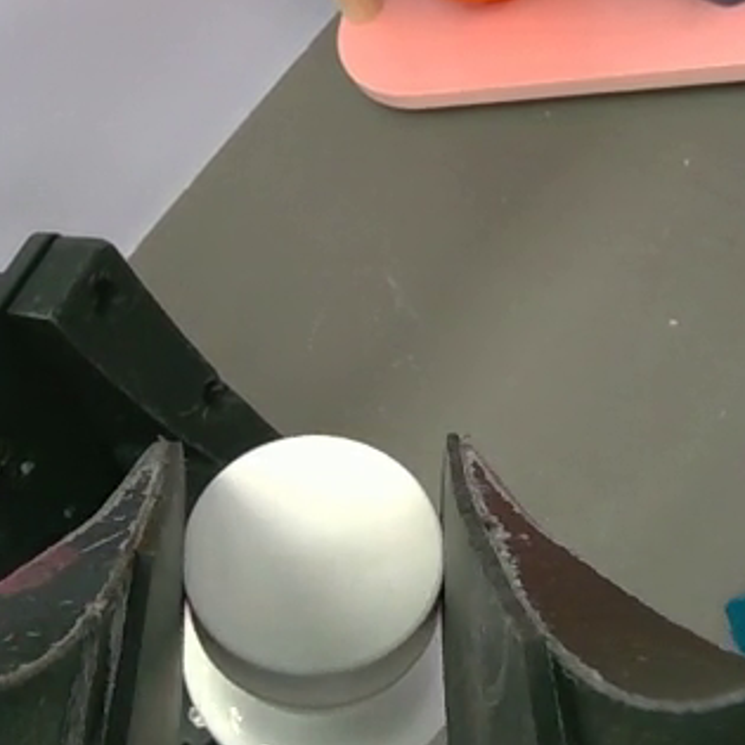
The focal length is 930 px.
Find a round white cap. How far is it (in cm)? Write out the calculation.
Pixel: (311, 564)
Edges: (313, 436), (313, 675)
Size in pixels = 675 - 436 = 239 px
Actual size: about 3.7 cm
Distance = focal length * actual size / size in pixels = 930 * 3.7 / 239 = 14.4 cm
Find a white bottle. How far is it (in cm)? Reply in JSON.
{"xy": [311, 637], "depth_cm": 12.6}
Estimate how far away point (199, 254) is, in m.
0.716
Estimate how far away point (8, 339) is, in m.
0.172
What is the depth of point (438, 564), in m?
0.133
